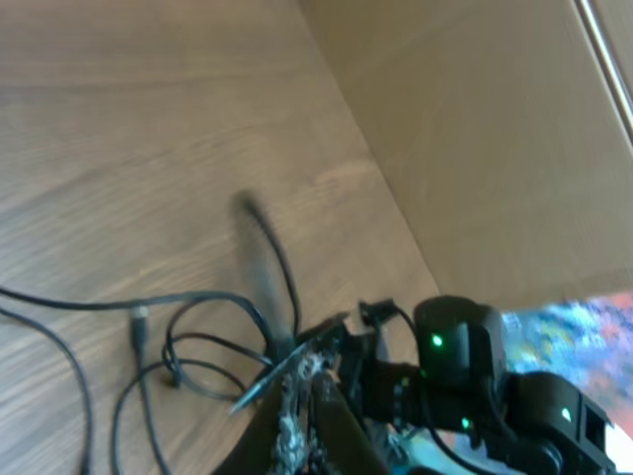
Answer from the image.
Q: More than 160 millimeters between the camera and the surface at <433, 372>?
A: yes
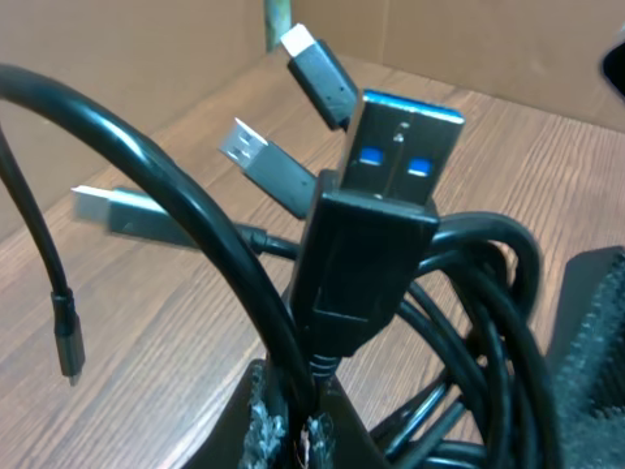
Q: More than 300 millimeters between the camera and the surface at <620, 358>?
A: no
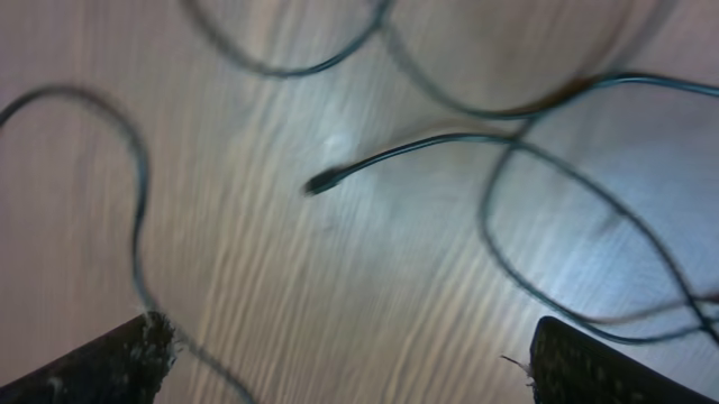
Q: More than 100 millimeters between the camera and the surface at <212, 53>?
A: yes
